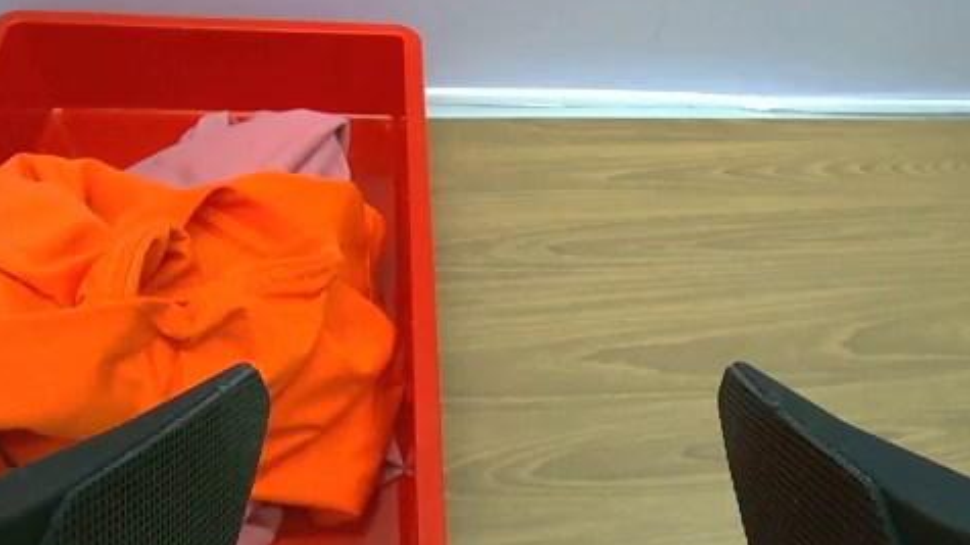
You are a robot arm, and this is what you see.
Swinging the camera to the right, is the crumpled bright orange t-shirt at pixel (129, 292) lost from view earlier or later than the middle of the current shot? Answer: earlier
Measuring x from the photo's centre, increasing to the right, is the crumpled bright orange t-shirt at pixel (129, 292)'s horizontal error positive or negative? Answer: negative
